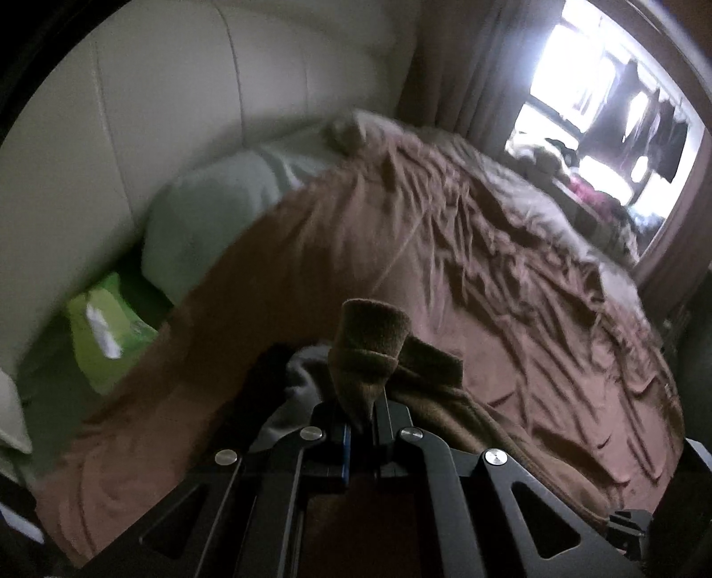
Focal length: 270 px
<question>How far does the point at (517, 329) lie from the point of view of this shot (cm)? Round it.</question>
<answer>44 centimeters</answer>
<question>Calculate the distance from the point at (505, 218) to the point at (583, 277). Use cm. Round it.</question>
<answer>36 centimeters</answer>
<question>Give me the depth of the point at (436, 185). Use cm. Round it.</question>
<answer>44 centimeters</answer>
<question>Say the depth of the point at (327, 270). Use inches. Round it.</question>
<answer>10 inches</answer>
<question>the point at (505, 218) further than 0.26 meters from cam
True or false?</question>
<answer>true</answer>
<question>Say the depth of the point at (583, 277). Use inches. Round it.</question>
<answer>26 inches</answer>
